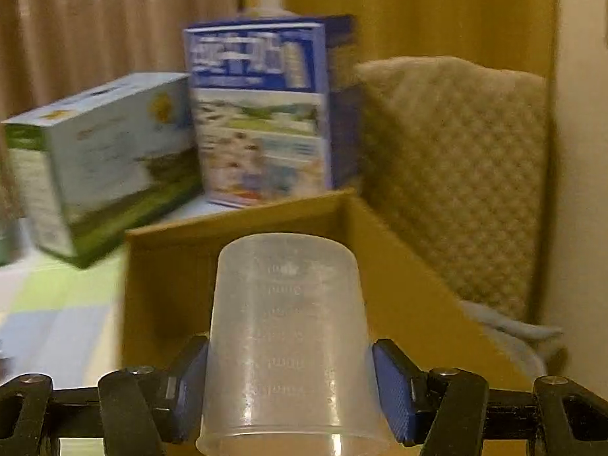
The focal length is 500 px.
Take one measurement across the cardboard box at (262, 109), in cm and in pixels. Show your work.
Actual span ~ 24.3 cm
Edges: (195, 116), (361, 101)
Span in the image = sqrt((361 - 195)**2 + (116 - 101)**2) = 167 px
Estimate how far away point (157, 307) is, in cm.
47.0
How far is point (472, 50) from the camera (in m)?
0.762
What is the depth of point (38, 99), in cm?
141.6
